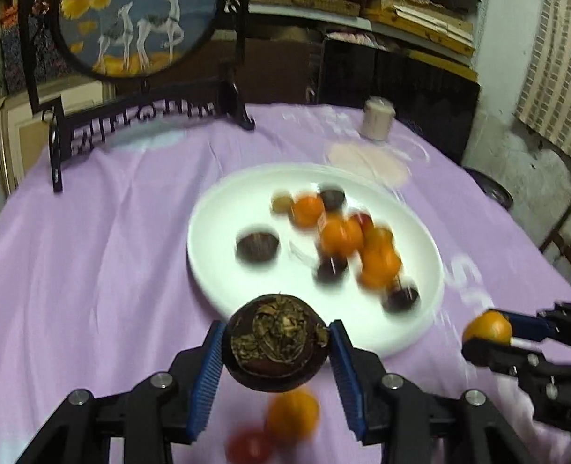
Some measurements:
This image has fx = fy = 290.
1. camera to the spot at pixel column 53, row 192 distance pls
13.4 inches.
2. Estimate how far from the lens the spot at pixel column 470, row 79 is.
47.6 inches.
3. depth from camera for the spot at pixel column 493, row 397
7.3 inches.
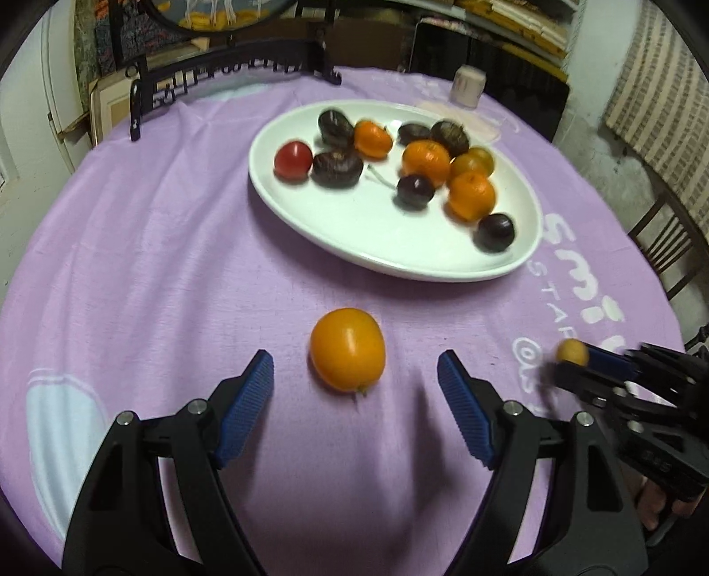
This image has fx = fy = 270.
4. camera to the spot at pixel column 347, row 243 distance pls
6.9 inches.
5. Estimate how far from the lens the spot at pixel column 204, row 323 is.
5.3 inches.
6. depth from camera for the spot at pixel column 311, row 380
5.1 inches.
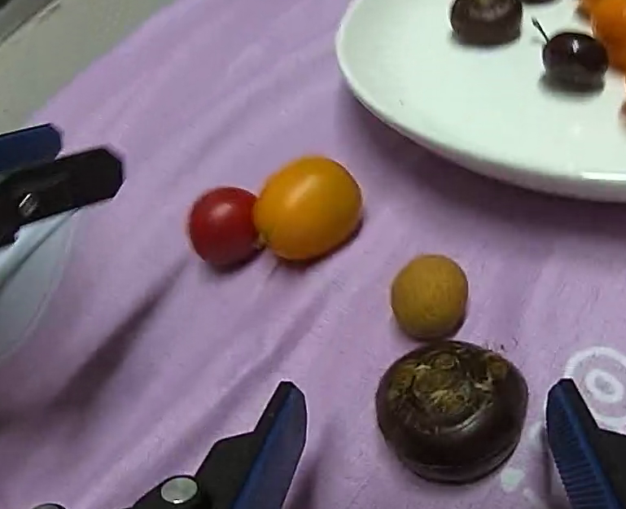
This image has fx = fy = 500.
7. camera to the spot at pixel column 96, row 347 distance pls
7.9 inches.
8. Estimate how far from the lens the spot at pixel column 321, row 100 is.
10.1 inches.
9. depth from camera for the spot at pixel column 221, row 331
7.3 inches.
